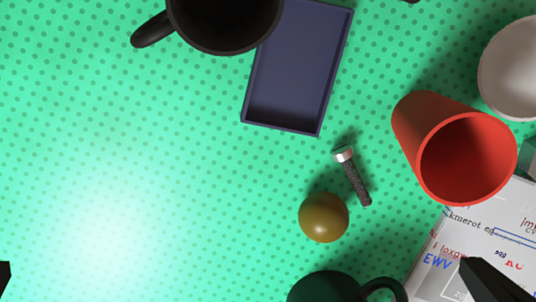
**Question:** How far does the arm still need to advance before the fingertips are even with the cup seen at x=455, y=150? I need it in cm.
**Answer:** 30 cm.

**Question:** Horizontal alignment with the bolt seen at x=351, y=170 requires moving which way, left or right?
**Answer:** Right.

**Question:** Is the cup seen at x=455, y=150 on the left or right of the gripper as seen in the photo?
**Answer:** Right.

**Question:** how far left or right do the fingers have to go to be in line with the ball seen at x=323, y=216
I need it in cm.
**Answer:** 8 cm right.

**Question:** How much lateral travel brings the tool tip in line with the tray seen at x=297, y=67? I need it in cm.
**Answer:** 6 cm right.

